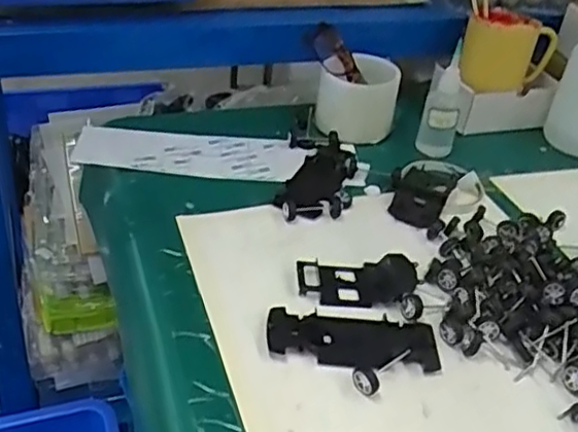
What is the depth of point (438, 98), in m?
0.701
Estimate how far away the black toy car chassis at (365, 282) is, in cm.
53.9
